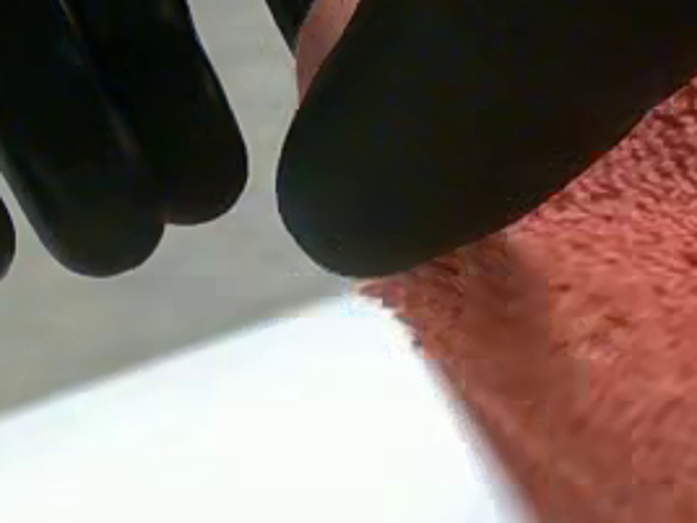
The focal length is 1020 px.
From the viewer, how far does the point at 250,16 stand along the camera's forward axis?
0.657 meters

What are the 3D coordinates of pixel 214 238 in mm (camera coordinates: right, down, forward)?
(-86, -15, 648)

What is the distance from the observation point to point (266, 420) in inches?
17.20

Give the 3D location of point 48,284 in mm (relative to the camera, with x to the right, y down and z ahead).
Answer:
(-175, 14, 580)

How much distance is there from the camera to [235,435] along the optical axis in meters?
0.425

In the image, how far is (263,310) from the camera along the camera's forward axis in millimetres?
649

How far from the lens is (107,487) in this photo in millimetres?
393

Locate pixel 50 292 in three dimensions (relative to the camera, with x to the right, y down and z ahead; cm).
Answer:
(-17.4, 1.8, 58.1)

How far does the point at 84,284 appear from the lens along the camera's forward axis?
1.950ft

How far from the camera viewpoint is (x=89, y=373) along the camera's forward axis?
0.574 m

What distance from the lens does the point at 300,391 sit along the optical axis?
0.469 meters

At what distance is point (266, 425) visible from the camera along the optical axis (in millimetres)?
433
